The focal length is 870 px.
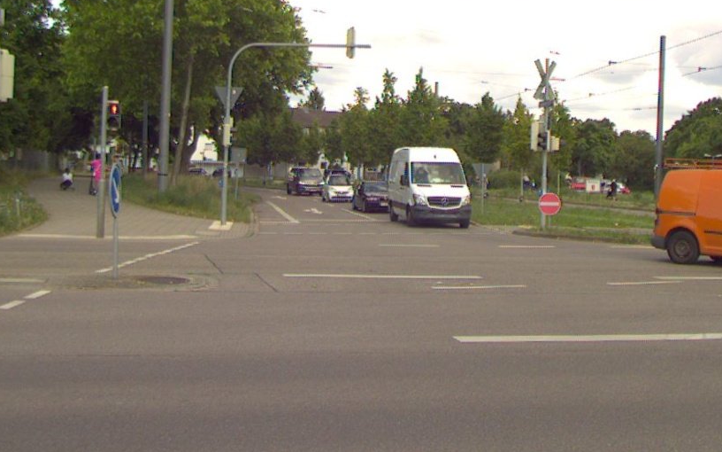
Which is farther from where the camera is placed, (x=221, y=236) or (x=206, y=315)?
(x=221, y=236)

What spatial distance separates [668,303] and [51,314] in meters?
6.75

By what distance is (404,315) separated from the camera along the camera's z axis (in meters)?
8.83

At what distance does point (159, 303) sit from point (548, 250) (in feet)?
33.2

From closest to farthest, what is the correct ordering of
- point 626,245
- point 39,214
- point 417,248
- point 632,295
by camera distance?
point 632,295 → point 417,248 → point 626,245 → point 39,214

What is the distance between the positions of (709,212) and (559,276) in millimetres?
5342

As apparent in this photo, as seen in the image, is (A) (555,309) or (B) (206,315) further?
(A) (555,309)

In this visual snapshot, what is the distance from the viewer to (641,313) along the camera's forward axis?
9433mm

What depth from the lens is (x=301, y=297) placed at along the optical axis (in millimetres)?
9669

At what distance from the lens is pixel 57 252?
13837 mm

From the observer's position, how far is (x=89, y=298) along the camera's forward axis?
916 cm

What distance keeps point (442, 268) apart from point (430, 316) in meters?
4.30

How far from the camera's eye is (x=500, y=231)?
76.2 ft

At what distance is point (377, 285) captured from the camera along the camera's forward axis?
10787 millimetres

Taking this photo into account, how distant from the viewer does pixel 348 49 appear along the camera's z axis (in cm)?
2623

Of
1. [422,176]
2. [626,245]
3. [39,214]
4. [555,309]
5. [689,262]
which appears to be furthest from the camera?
[422,176]

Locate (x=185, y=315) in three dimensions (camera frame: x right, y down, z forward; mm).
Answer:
(-1696, 815, 8383)

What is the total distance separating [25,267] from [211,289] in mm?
3058

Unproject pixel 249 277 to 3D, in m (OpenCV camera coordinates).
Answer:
(-1.46, 0.64, 11.28)

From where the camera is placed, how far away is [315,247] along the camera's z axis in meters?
16.7

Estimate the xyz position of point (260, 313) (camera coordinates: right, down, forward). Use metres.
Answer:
(-1.01, 0.83, 8.69)

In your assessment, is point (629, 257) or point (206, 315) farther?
point (629, 257)

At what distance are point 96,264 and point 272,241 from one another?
6071mm
